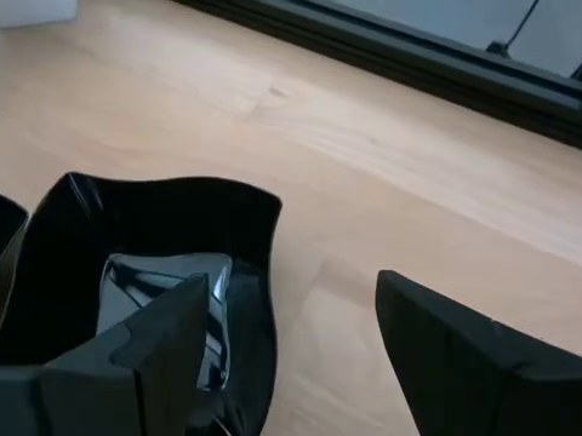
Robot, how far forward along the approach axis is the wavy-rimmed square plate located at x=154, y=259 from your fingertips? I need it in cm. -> around 5.8 centimetres
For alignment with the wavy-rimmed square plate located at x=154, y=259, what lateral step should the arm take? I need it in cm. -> 5.3 centimetres left
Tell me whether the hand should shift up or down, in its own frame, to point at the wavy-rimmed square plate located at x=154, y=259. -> down
